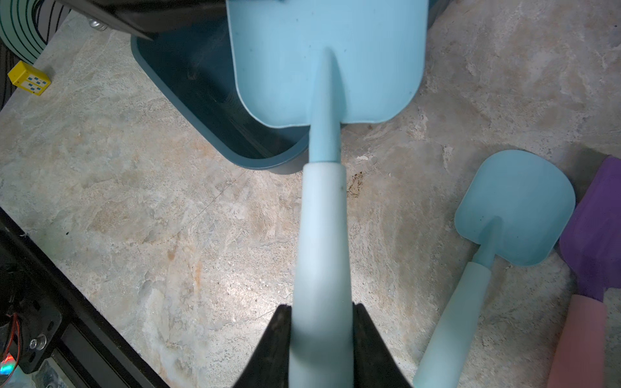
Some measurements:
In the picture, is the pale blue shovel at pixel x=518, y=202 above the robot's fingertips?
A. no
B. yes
B
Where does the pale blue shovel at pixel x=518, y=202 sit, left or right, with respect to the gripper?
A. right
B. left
A
